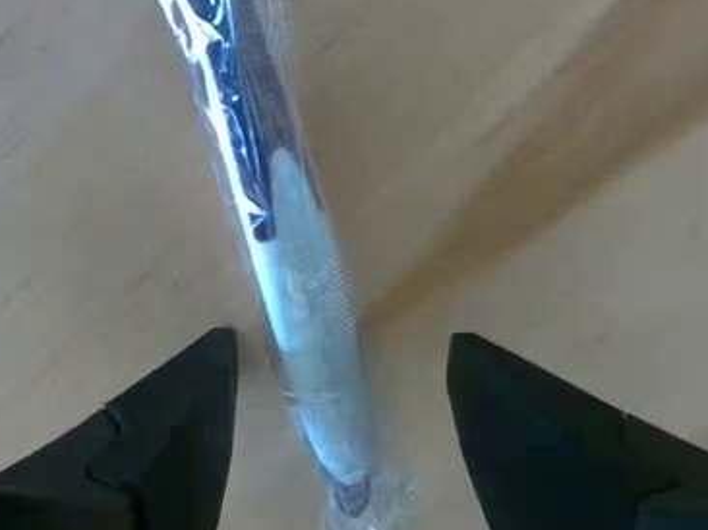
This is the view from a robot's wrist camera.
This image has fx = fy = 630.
Question: On which side, left or right, of the fingers is the wrapped toothbrush at x=277, y=231?
Answer: Left

Question: To point my fingers straight at the wrapped toothbrush at x=277, y=231, up or down in my image?
Answer: Up

